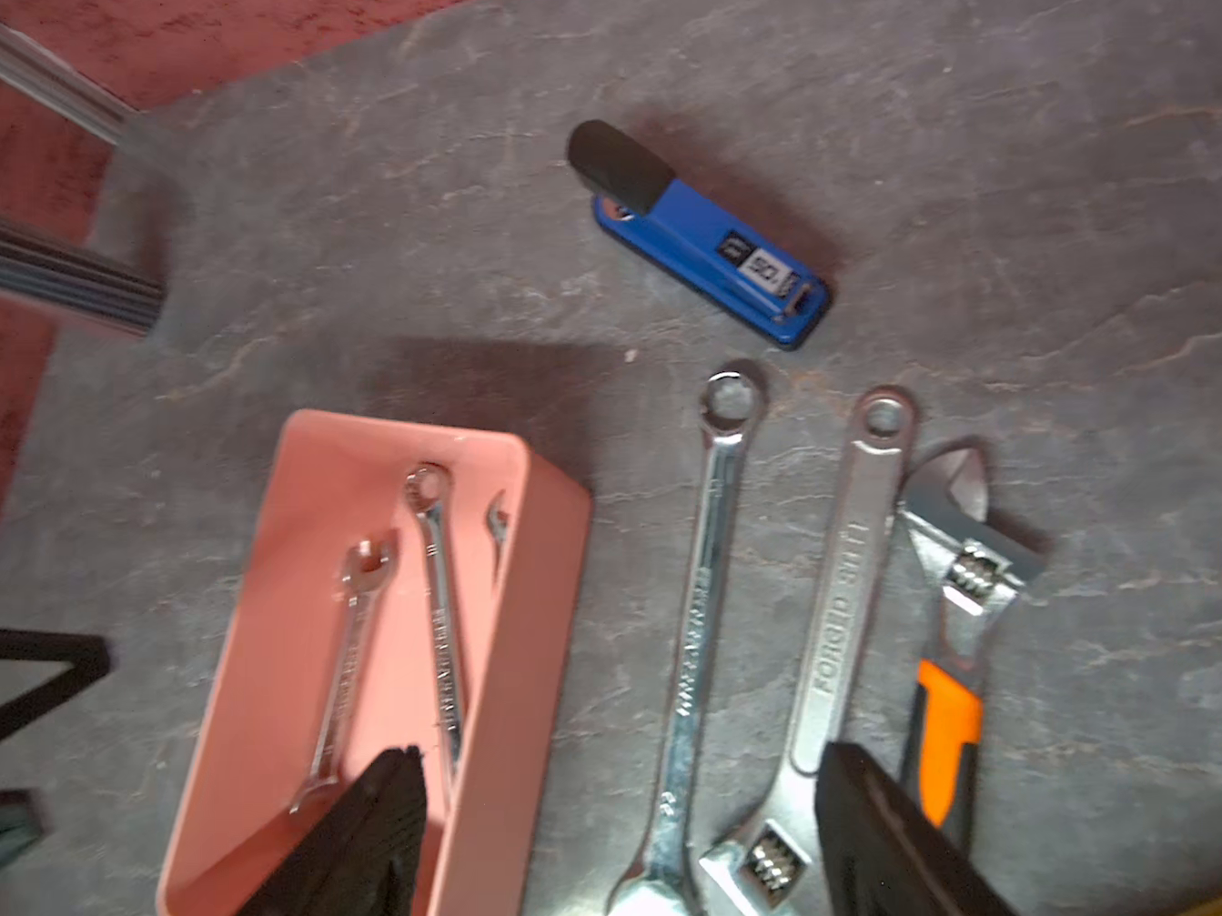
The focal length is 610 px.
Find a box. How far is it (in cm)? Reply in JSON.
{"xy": [525, 639], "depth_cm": 27.4}
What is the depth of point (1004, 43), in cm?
29.8
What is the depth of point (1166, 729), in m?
0.221
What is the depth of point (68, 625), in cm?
51.1
